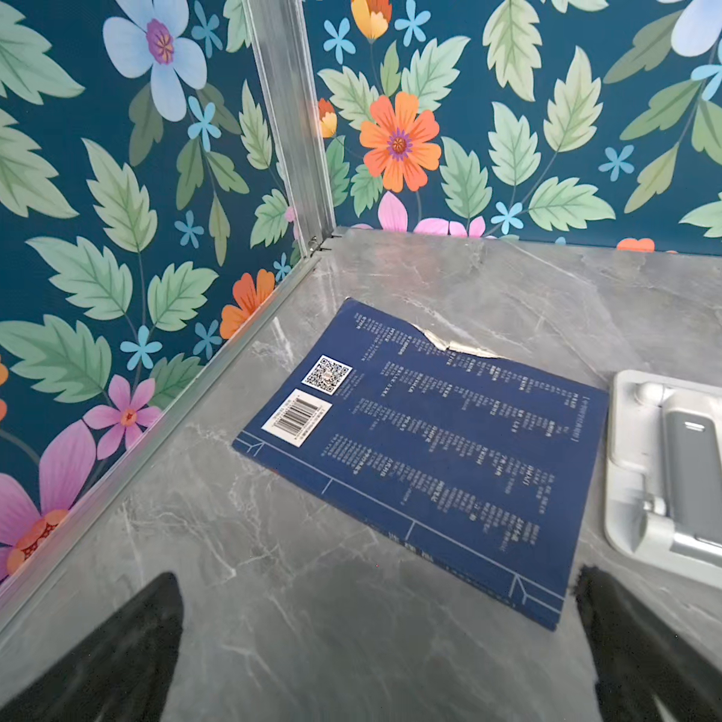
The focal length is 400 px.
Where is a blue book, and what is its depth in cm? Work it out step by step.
Location: (426, 450)
Opposite edges: (306, 356), (582, 514)
Size in the image = sqrt((582 - 306)**2 + (514 - 356)**2) = 318 px
True size ~ 18.5 cm
Distance from the camera = focal length * true size / size in the image = 400 * 18.5 / 318 = 23.3 cm
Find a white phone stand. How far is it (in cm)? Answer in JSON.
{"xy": [688, 476], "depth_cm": 18.1}
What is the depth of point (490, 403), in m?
0.239
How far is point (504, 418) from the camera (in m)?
0.231
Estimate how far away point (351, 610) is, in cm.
17.8
